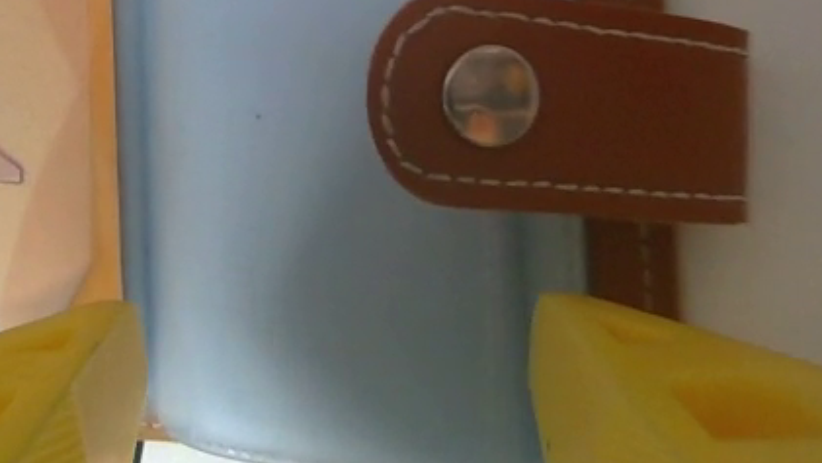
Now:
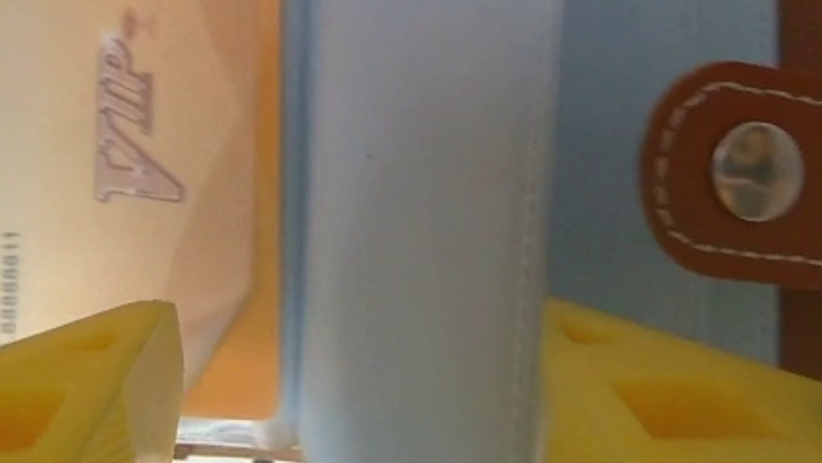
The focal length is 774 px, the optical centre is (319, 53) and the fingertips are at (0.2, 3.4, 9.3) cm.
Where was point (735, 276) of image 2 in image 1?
[480, 206]
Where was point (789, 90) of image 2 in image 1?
[524, 12]
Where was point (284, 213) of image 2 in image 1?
[122, 187]
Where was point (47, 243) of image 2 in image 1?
out of view
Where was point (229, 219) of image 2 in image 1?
[69, 194]
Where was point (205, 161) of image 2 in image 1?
[44, 139]
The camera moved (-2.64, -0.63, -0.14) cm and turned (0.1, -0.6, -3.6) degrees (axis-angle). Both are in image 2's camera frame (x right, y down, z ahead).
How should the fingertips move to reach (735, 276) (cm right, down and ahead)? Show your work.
Match in image 1: (480, 206)
Lens distortion: small
Corrected for the turn = (480, 206) rotated by (-0.1, 0.6, 3.6) degrees = (479, 218)
Disparity in x = 479 − 735 = -256 px
Pixels from centre = 479 − 319 = 160 px
Depth = (focal length × move right − pixels from centre × move ahead) / disparity = (774 × (-2.64) − 160 × (-0.14)) / (-256) = (-2043.36 − (-22.4)) / (-256) = -2020.96 / (-256) = 7.9 cm
Right of the camera = (x − centre x) × depth / focal length = (735 − 319) × 7.9 / 774 = 4.2 cm
Down from the camera = (y − centre y) × depth / focal length = (276 − 53) × 7.9 / 774 = 2.3 cm
Offset = (right, down, depth) − fingertips = (4.2, 2.3, 7.9) − (0.2, 3.4, 9.3) = (4.0, -1.1, -1.4) cm
Between the fingers? maybe
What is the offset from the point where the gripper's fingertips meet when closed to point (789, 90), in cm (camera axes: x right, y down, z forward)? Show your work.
Match in image 1: (524, 12)
Lens distortion: small
Corrected for the turn = (524, 12) rotated by (-0.1, 0.6, 3.6) degrees = (535, 26)
Disparity in x = 535 − 789 = -254 px
Pixels from centre = 535 − 319 = 216 px
Depth = (focal length × move right − pixels from centre × move ahead) / disparity = (774 × (-2.64) − 216 × (-0.14)) / (-254) = (-2043.36 − (-30.24)) / (-254) = -2013.12 / (-254) = 7.9 cm
Right of the camera = (x − centre x) × depth / focal length = (789 − 319) × 7.9 / 774 = 4.8 cm
Down from the camera = (y − centre y) × depth / focal length = (90 − 53) × 7.9 / 774 = 0.4 cm
Offset = (right, down, depth) − fingertips = (4.8, 0.4, 7.9) − (0.2, 3.4, 9.3) = (4.6, -3.0, -1.4) cm
Between the fingers? no
